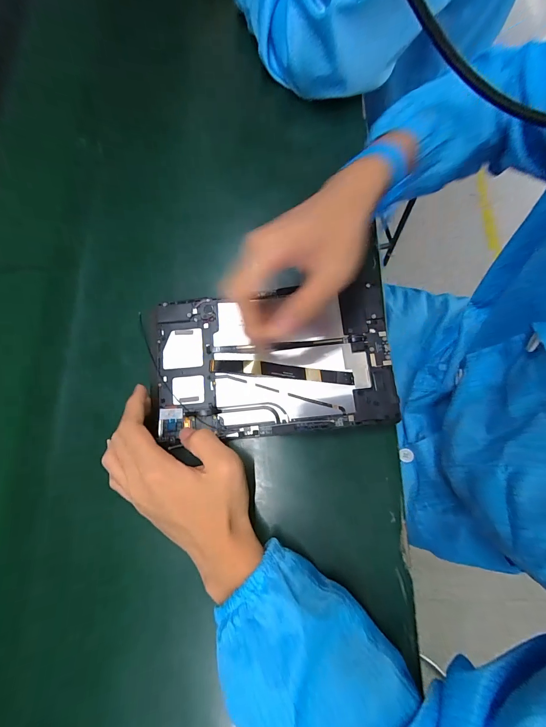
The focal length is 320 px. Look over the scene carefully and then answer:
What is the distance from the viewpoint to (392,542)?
0.299m

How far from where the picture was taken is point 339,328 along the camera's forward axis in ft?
1.112

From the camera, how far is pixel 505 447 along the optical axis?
26.5 centimetres

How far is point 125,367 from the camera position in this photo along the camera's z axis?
13.37 inches

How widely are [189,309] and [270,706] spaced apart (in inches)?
12.71

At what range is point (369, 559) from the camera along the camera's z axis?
0.974 feet

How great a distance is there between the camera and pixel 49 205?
40.84 inches

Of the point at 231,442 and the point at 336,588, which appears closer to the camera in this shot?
the point at 336,588

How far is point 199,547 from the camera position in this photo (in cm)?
26.1

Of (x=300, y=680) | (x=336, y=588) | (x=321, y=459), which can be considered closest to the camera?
(x=300, y=680)

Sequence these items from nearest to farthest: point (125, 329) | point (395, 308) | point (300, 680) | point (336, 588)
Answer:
point (300, 680), point (336, 588), point (125, 329), point (395, 308)

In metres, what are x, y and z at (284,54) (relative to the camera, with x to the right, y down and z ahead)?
(0.015, -0.390, 0.402)

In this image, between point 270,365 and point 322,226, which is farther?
point 270,365

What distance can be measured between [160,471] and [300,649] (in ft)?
0.513

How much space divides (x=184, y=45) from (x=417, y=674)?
1.006 meters

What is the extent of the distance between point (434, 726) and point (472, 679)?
0.040 m

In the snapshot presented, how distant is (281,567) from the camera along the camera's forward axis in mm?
253

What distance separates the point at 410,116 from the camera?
282 millimetres

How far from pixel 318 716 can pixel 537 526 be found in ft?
0.643

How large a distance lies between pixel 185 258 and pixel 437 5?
442mm

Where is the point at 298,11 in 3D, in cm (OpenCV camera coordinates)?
(2.9, -40.4, 36.6)

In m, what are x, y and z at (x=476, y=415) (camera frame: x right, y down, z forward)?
(0.200, 0.051, 0.313)

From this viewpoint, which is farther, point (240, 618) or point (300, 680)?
point (240, 618)
